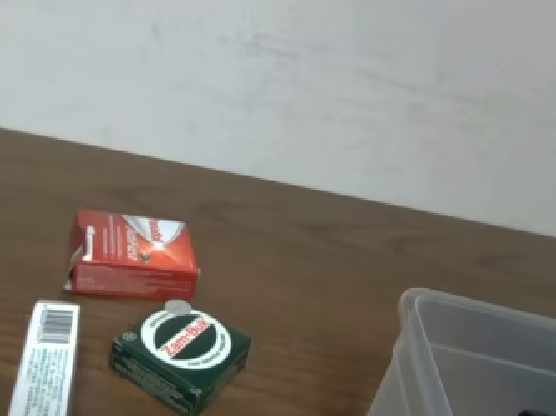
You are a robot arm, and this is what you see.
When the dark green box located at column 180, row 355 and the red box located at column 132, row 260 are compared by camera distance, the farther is the red box.
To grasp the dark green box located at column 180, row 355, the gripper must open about 63 millimeters.
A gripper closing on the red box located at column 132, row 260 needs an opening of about 88 millimeters.
